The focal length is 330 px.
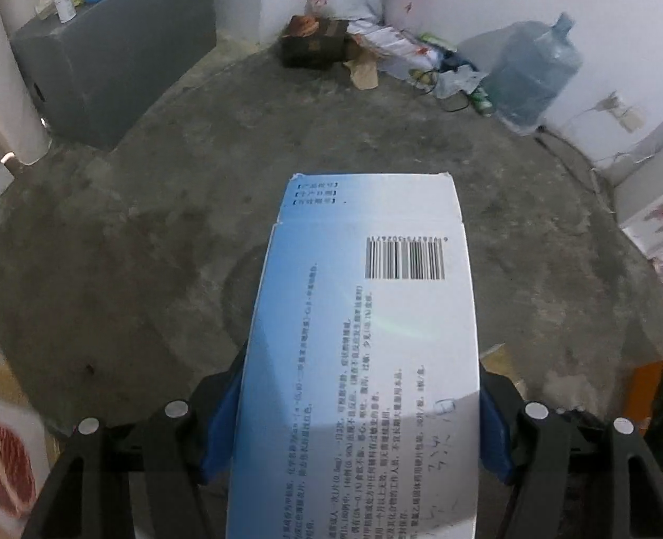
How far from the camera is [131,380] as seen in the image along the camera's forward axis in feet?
1.69

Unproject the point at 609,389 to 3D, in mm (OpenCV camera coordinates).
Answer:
(801, 357, 642)

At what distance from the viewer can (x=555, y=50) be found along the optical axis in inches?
25.98

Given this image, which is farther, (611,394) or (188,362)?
(611,394)

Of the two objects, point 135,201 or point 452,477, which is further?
point 135,201

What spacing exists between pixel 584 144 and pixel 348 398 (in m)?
1.50

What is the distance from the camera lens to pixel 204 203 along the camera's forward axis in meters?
0.67

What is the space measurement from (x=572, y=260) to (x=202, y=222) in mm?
999

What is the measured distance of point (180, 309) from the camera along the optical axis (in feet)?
1.92

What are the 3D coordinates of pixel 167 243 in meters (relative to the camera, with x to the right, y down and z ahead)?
(-0.347, -0.054, 0.628)

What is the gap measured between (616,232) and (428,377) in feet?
4.39

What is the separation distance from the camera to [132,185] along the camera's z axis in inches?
26.21

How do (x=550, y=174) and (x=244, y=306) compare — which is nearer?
(x=244, y=306)

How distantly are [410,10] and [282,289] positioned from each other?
1246 mm

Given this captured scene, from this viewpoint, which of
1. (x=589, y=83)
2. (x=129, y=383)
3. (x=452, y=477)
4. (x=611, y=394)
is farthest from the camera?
(x=589, y=83)

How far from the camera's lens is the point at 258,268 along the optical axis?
0.64 meters

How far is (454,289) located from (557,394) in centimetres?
78.6

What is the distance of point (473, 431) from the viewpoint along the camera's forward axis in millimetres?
75

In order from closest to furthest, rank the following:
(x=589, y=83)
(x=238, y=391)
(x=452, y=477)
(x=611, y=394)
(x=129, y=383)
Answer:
(x=452, y=477)
(x=238, y=391)
(x=129, y=383)
(x=611, y=394)
(x=589, y=83)

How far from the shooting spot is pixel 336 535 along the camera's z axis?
0.06 meters

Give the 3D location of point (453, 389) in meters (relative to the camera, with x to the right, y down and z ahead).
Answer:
(0.034, 0.034, 0.082)

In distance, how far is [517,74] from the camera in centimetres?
81.3

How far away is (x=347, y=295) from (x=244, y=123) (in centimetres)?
81.3
